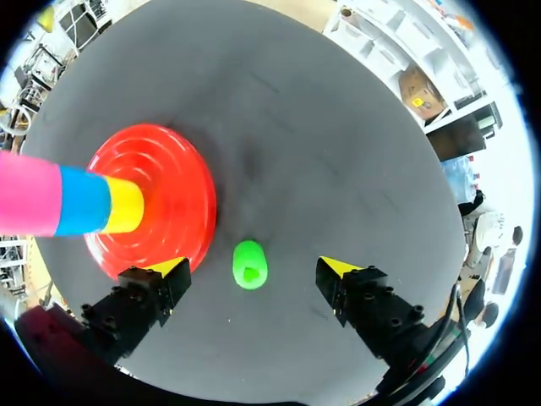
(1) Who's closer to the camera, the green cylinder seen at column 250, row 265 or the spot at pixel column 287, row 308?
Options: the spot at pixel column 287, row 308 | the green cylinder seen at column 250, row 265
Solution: the green cylinder seen at column 250, row 265
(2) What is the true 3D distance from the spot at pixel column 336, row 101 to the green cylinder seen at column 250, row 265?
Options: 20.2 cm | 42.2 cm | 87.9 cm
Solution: 20.2 cm
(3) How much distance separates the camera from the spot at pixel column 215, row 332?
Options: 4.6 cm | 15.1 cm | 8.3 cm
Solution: 15.1 cm
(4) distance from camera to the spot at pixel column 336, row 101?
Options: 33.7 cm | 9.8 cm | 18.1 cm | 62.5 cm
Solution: 18.1 cm
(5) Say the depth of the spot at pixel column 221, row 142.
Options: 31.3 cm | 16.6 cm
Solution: 16.6 cm
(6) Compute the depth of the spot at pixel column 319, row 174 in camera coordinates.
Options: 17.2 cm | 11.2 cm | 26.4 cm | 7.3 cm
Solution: 17.2 cm
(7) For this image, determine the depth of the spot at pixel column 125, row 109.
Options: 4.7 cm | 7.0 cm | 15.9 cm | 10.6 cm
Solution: 15.9 cm
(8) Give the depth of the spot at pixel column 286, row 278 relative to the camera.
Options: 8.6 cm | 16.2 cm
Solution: 16.2 cm
